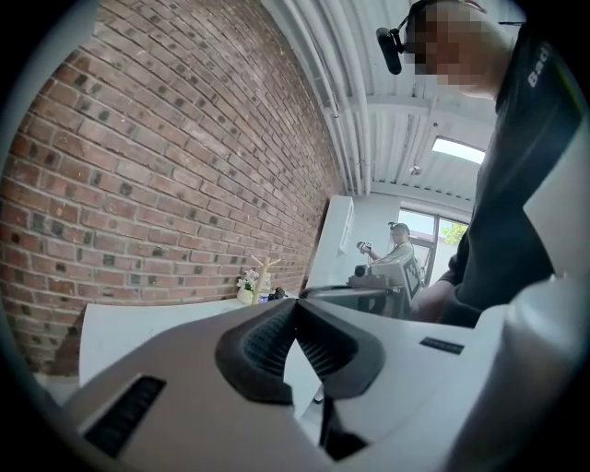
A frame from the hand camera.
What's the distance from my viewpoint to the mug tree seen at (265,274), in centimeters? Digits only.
46.2
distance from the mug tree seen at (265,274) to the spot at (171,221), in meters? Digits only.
0.405
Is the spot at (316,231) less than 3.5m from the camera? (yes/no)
yes
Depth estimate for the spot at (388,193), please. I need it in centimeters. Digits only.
246.4
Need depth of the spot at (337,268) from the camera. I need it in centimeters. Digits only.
248.8
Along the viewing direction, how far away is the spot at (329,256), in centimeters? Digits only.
158.1
